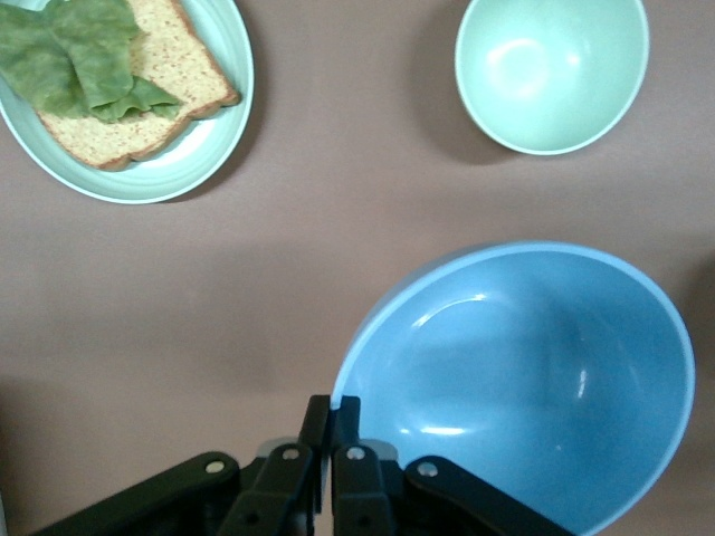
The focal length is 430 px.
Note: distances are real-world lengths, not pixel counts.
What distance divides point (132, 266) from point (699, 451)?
0.569 meters

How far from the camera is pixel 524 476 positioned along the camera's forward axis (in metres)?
0.188

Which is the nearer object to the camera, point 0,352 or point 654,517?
point 0,352

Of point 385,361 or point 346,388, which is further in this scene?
point 385,361

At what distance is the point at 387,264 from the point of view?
1.262 ft

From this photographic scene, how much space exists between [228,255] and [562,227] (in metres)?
0.295

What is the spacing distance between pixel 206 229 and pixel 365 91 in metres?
0.180

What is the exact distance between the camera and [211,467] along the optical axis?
109 mm

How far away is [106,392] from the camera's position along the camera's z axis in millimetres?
407

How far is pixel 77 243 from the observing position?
377 mm

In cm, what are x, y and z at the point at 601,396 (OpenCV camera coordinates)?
(10.0, 5.2, 17.8)

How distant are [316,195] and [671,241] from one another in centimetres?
31.8

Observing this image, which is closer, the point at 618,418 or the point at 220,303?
the point at 618,418

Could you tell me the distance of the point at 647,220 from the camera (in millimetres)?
379

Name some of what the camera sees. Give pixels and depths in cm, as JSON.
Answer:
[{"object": "blue bowl", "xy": [526, 379], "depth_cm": 19.3}]

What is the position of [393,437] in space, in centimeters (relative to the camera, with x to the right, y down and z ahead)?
(1.5, 7.3, 19.3)

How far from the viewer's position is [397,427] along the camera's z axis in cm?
19.4

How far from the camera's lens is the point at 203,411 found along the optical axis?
0.411 metres
